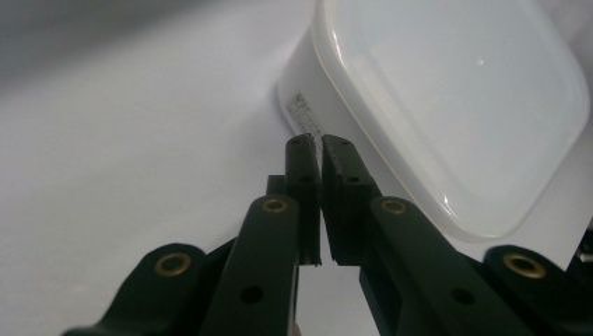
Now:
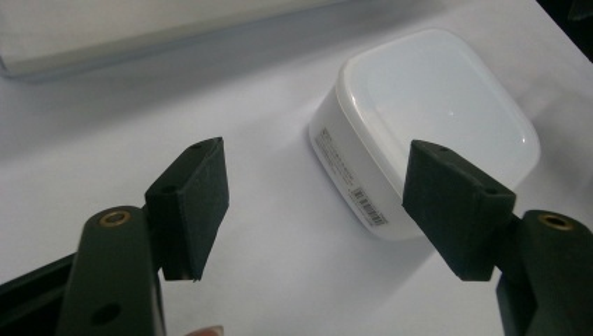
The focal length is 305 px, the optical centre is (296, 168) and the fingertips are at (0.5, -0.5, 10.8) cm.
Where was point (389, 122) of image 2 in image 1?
[386, 72]
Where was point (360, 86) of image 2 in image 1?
[347, 23]
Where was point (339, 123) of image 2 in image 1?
[317, 84]
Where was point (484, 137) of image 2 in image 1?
[520, 95]
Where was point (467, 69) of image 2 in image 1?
out of view
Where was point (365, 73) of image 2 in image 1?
[357, 7]
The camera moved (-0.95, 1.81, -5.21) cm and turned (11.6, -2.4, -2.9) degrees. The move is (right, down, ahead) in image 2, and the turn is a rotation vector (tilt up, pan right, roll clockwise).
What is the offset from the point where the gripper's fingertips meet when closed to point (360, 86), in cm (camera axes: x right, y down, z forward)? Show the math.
Same point in image 1: (347, 23)
Lens distortion: small
With the camera's turn undone = (347, 23) rotated by (-11.6, 2.4, 2.9) degrees = (362, 95)
Shift in y = 95 − 86 = 9 px, too small to triangulate
Estimated depth ≈ 16.0 cm
Right of the camera = (x − centre x) × depth ÷ focal length = (360 − 296) × 16.0 ÷ 305 = 3.4 cm
Down from the camera = (y − centre y) × depth ÷ focal length = (86 − 168) × 16.0 ÷ 305 = -4.3 cm
From the fingertips = (right, down, depth) − fingertips = (3.4, -4.3, 16.0) − (0.5, -0.5, 10.8) = (2.9, -3.8, 5.2) cm
Between the fingers? no
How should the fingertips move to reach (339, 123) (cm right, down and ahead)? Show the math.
Same point in image 1: (317, 84)
Lens distortion: small
With the camera's turn undone = (317, 84) rotated by (-11.6, 2.4, 2.9) degrees = (332, 149)
Shift in y = 149 − 123 = 26 px
Pixels from centre = 149 − 168 = -19 px
Depth = (focal length × move down − pixels from centre × move ahead) ÷ shift = (305 × 1.81 − (-19) × (-5.21)) ÷ 26 = (552.05 − 98.99) ÷ 26 = 453.06 ÷ 26 = 17.4 cm
Right of the camera = (x − centre x) × depth ÷ focal length = (339 − 296) × 17.4 ÷ 305 = 2.5 cm
Down from the camera = (y − centre y) × depth ÷ focal length = (123 − 168) × 17.4 ÷ 305 = -2.6 cm
From the fingertips = (right, down, depth) − fingertips = (2.5, -2.6, 17.4) − (0.5, -0.5, 10.8) = (2.0, -2.1, 6.6) cm
Between the fingers? no
